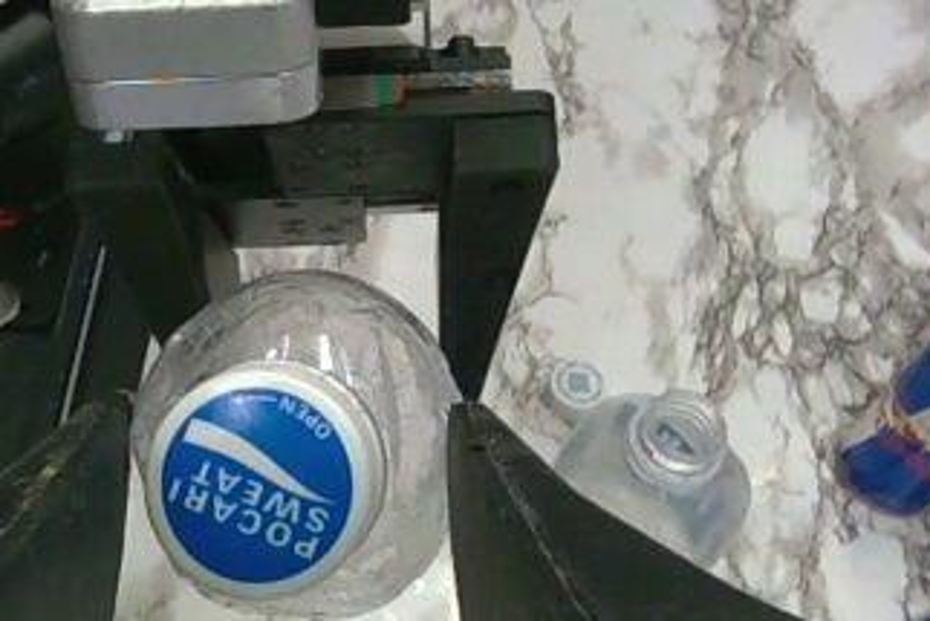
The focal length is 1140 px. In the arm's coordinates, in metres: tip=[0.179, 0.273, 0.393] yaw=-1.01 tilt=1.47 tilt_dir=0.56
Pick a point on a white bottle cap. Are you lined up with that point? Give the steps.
White bottle cap: pixel (270, 457)
Spot straight below the gripper: (284, 433)
Gap right in the picture ≈ -0.002 m
Gap up in the picture ≈ -0.006 m
Picture right, in the arm's axes = (cos(yaw), sin(yaw)) = (cos(-1.01), sin(-1.01)) = (0.532, -0.847)
Picture up, in the arm's axes = (-sin(yaw), cos(yaw)) = (0.847, 0.532)
Move = gap right × picture right + gap up × picture up = -0.002 × (0.532, -0.847) + (-0.006) × (0.847, 0.532) = (-0.006, -0.001) m
New position = tip + move = (0.179, 0.273) + (-0.006, -0.001) = (0.173, 0.272) m
Distance to move = √((-0.006)² + (-0.001)²) = 0.006 m
Lined up (within 0.02 m)? 0.006 < 0.02, so yes
